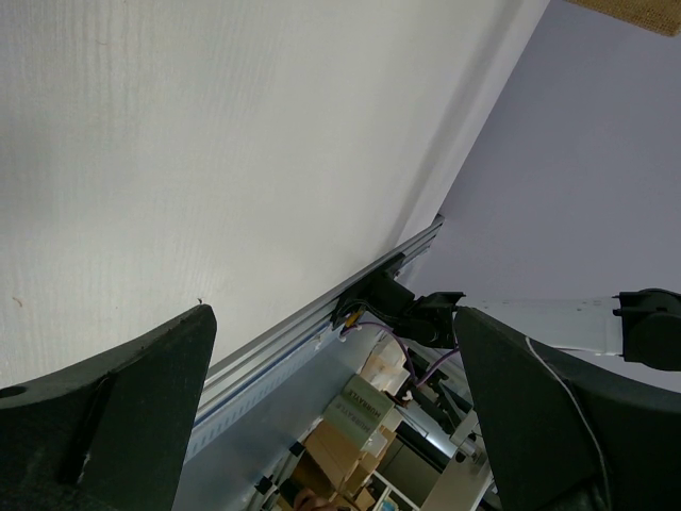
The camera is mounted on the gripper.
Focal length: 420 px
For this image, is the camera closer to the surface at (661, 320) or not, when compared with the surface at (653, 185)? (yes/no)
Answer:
yes
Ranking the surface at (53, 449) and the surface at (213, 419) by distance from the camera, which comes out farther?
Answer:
the surface at (213, 419)
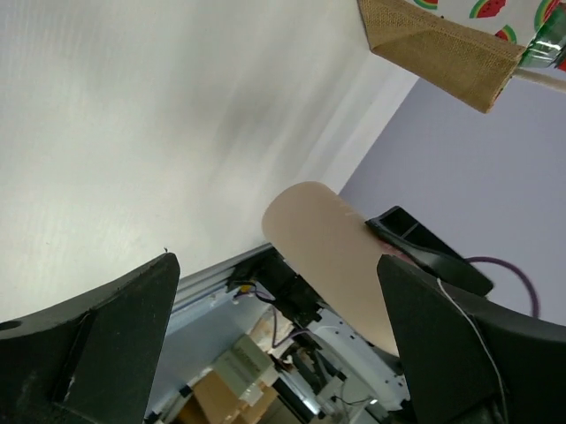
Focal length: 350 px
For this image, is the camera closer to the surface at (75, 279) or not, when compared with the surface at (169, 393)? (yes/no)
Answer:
yes
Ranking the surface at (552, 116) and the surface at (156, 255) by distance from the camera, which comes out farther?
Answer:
the surface at (552, 116)
